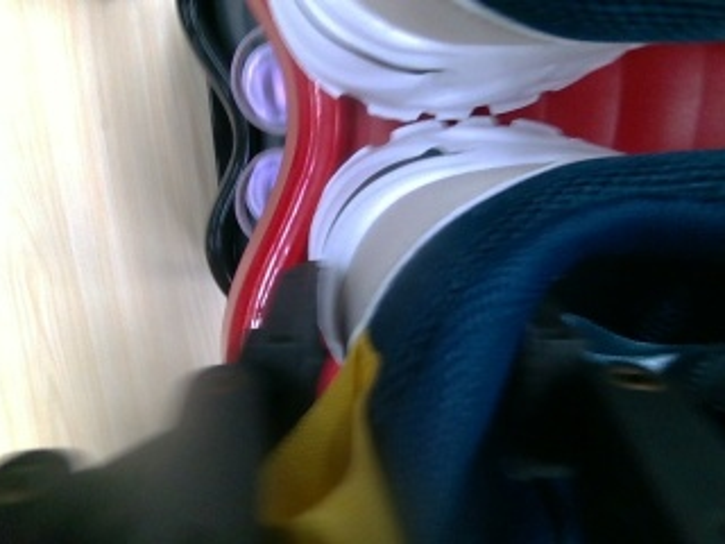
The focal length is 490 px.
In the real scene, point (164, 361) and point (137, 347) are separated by 1.1 inches, point to point.
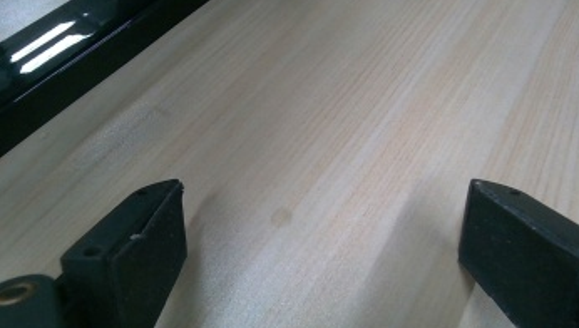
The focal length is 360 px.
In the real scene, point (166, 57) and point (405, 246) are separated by 4.3 inches, point to point.
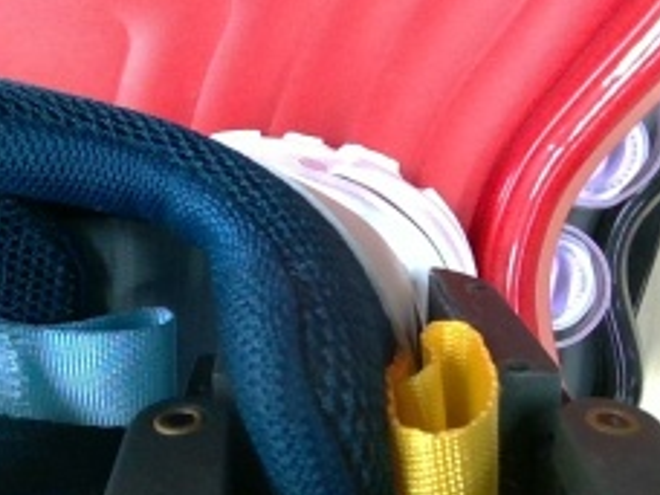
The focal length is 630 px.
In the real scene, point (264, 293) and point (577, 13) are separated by 4.6 inches, point to point.
